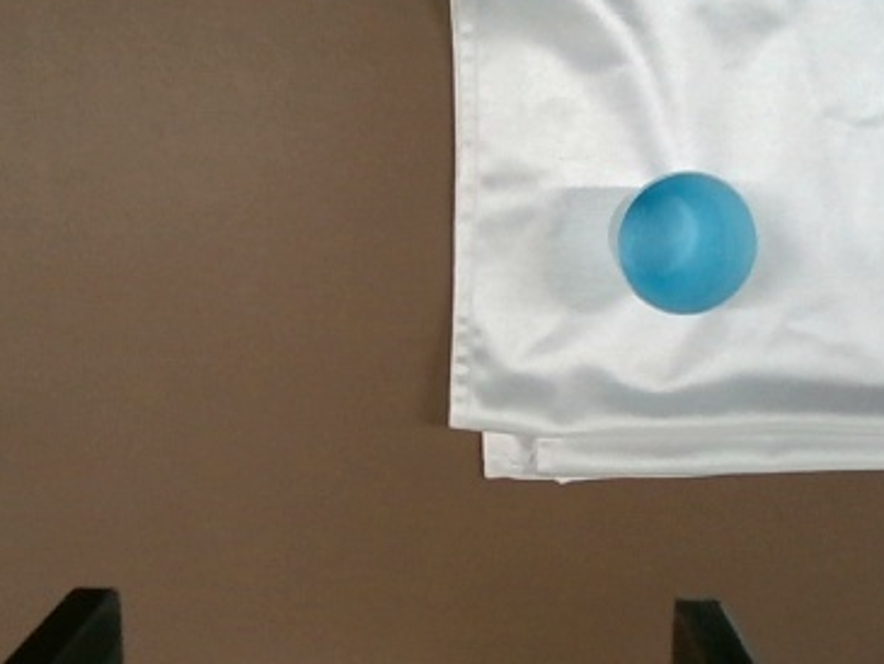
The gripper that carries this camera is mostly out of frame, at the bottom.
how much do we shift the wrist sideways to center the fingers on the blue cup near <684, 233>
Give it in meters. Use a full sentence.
The sideways correction needed to align the end effector with the blue cup near <684, 233> is 0.127m right.
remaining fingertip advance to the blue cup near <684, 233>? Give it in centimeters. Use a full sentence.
The approach-axis offset between the TCP and the blue cup near <684, 233> is 32.9cm.
